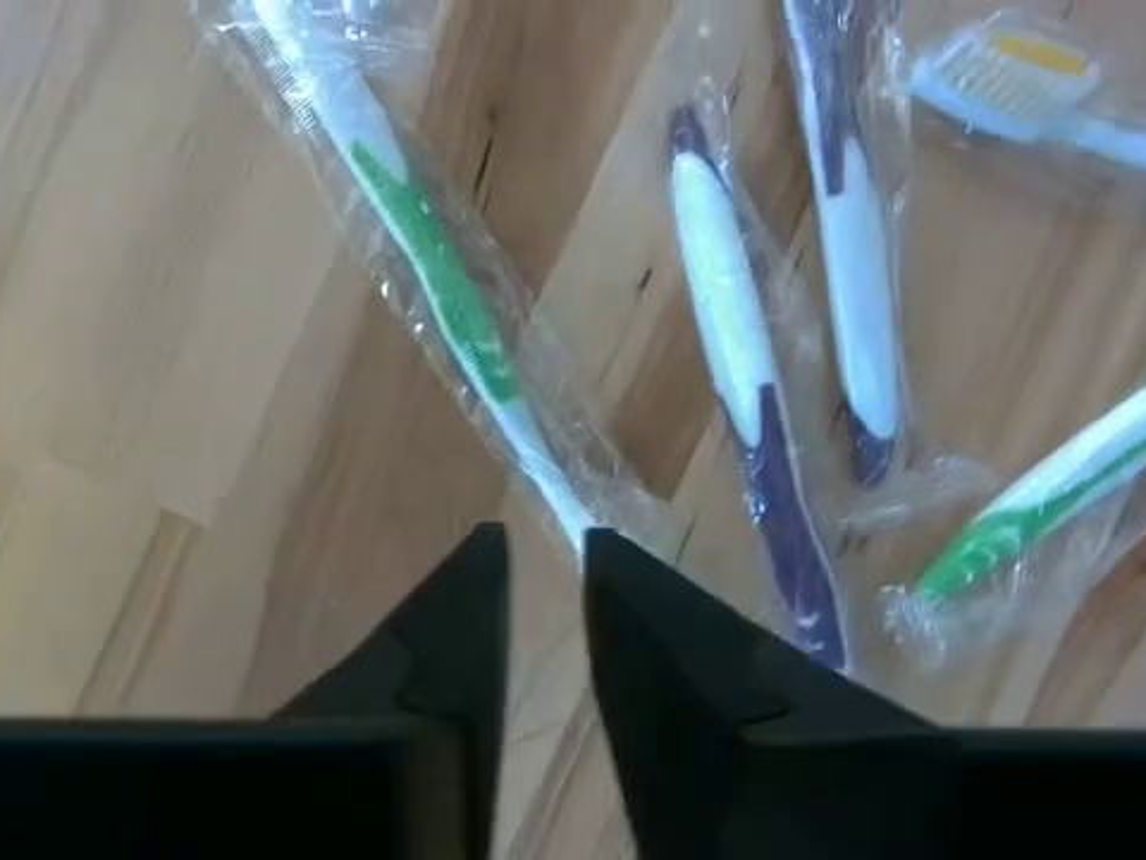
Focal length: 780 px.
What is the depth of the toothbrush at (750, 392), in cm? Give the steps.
True span ≈ 1.2 cm
Edges: (722, 400), (780, 384)
Span in the image = √((780 − 722)² + (400 − 384)²) = 60 px
Distance = focal length × true span ÷ span in the image = 780 × 1.2 ÷ 60 = 15.6 cm
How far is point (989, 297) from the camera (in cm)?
15.8
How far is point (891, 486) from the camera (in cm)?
15.8
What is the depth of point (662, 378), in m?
0.159
